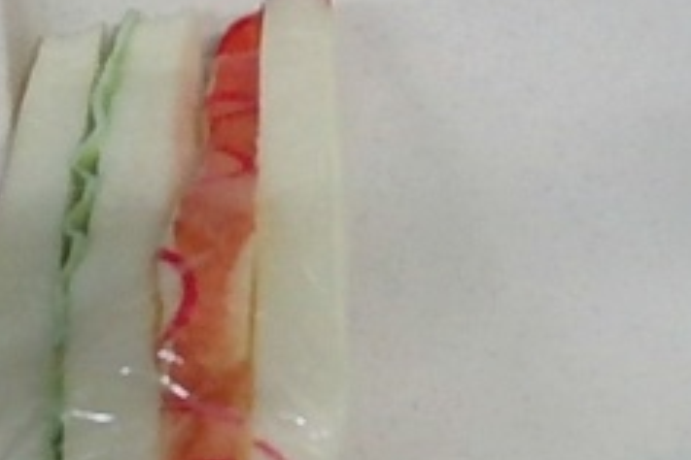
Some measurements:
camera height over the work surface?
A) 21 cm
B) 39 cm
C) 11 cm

A)

